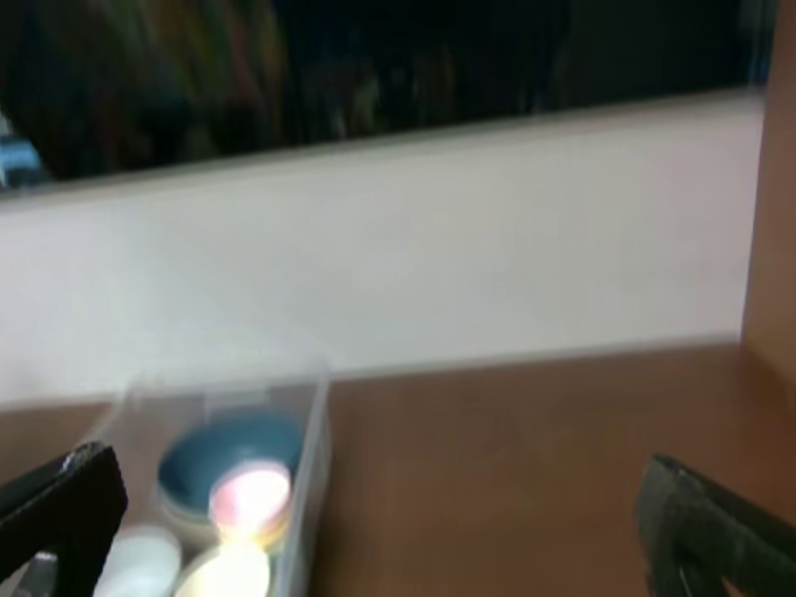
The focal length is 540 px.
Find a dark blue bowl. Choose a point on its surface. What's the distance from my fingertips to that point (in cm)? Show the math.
Where the fingertips would meet: at (370, 494), depth: about 9.5 cm
Dark blue bowl: at (256, 436), depth: about 68.8 cm
Ahead = object depth - fingertip depth = 68.8 - 9.5 = 59.3 cm
Right of the fingertips: about -14.7 cm
Down from the fingertips: about 14.5 cm
Distance = sqrt(ahead^2 + right^2 + down^2) = sqrt(59.3^2 + (-14.7)^2 + 14.5^2) = 62.8 cm
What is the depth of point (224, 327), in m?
0.94
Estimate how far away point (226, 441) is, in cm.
68.4
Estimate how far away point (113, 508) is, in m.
0.10
